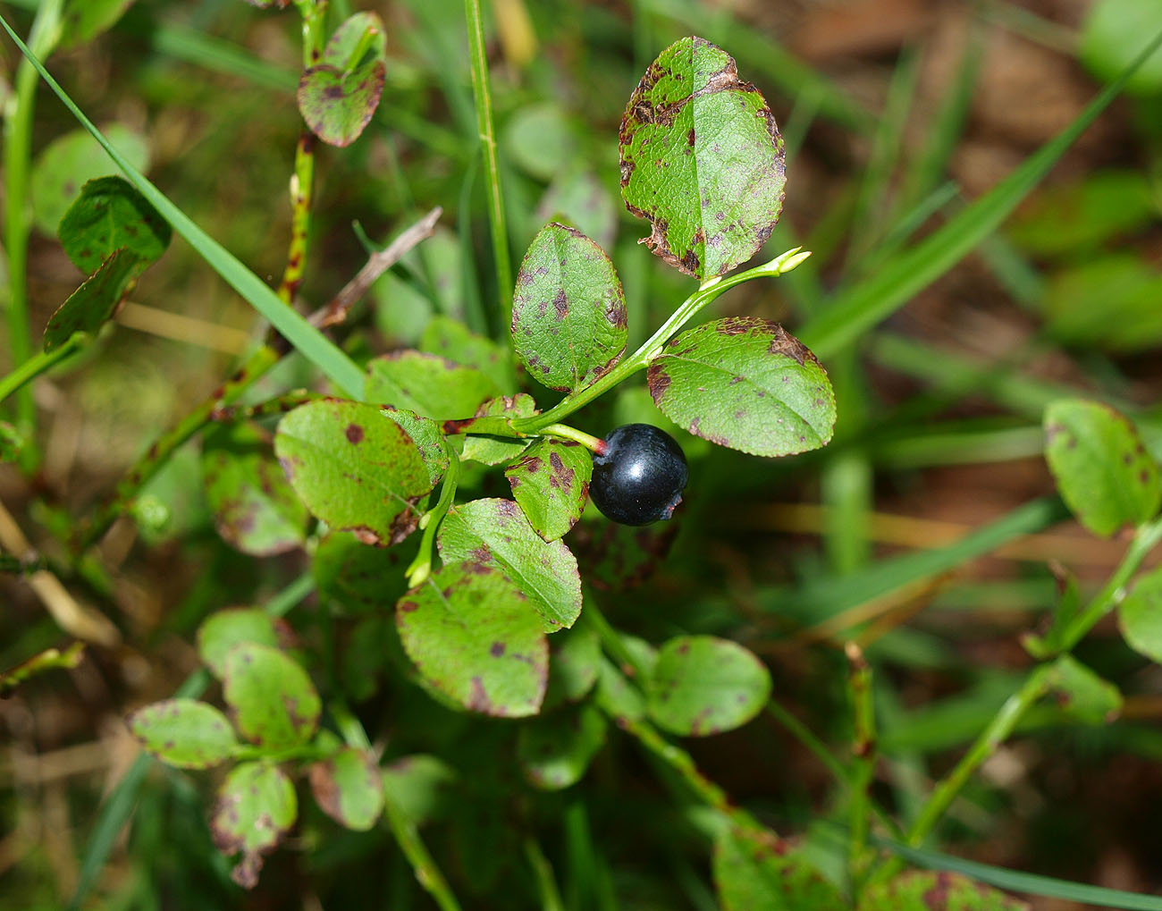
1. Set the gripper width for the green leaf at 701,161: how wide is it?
approx. 1.3 centimeters
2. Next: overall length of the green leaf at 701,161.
approx. 1.9 centimeters
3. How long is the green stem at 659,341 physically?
approx. 2.6 centimeters
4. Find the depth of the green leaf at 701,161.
approx. 12.2 centimeters
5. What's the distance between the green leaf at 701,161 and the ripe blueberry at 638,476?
approx. 2.7 centimeters
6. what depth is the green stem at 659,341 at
approx. 12.1 centimeters
